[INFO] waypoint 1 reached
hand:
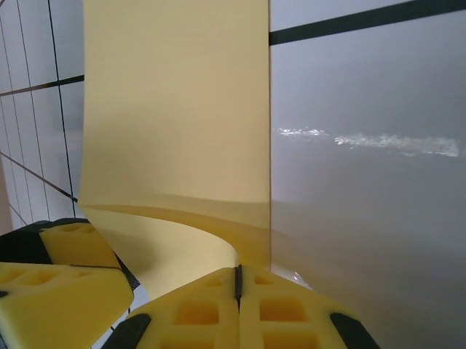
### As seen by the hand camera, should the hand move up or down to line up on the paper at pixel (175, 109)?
up

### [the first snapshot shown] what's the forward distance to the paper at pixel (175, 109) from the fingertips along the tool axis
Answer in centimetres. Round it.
roughly 5 cm

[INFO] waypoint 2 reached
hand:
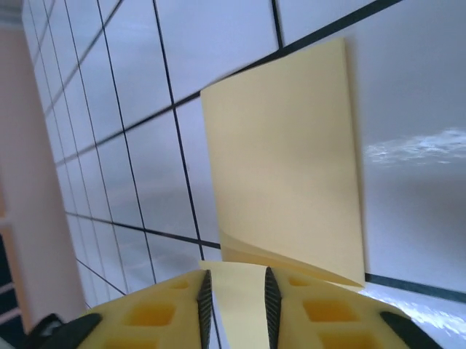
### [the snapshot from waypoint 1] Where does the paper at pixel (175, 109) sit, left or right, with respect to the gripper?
left

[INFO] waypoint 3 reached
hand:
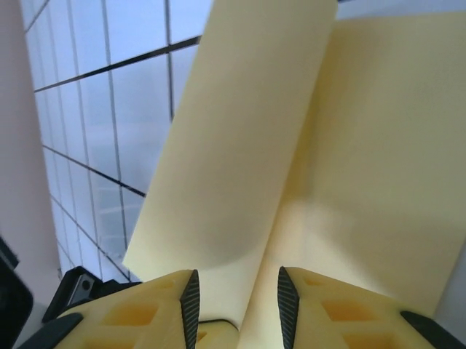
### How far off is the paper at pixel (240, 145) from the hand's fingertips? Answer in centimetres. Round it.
roughly 5 cm

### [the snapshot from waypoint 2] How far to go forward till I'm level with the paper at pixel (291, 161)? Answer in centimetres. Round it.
roughly 6 cm

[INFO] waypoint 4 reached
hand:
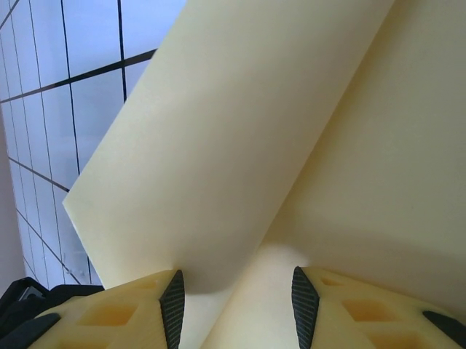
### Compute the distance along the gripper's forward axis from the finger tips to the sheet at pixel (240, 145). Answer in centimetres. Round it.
roughly 2 cm

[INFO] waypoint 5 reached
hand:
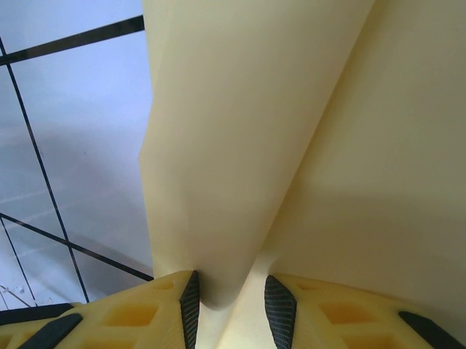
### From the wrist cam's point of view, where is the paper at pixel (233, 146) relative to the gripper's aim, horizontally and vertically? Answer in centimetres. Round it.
0 cm to the left, 5 cm up

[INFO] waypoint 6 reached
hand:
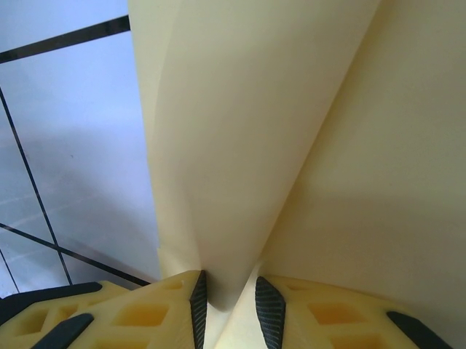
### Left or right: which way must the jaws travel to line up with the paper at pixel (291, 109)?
right

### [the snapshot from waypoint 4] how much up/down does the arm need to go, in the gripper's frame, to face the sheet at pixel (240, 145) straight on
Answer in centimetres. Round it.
4 cm up

